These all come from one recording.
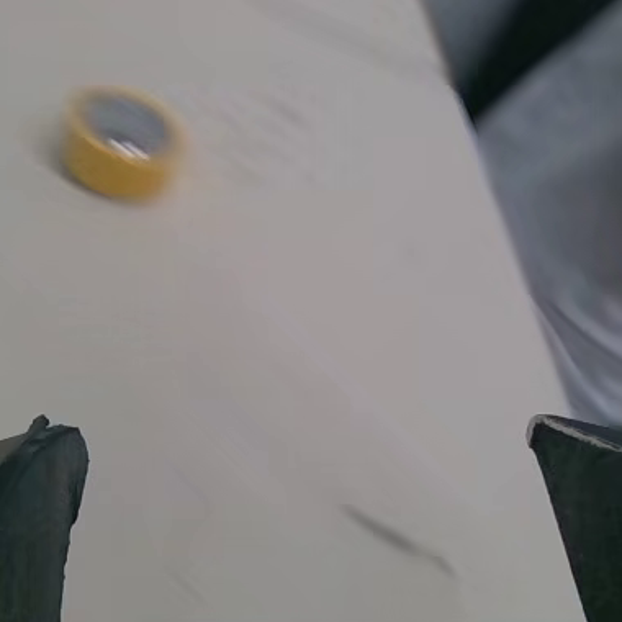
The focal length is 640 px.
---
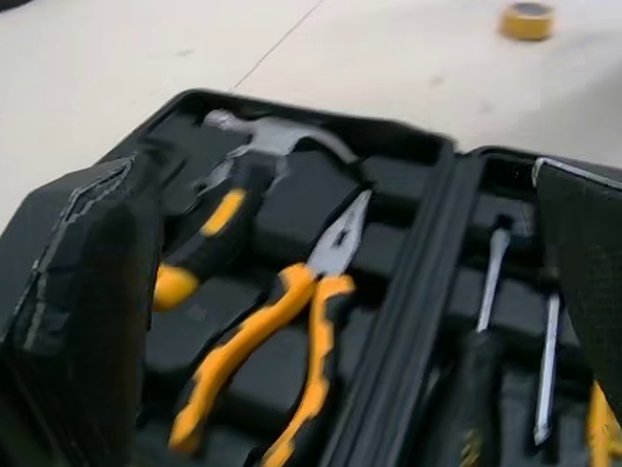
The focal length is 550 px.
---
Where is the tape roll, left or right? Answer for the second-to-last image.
left

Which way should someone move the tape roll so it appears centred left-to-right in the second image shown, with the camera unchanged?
left

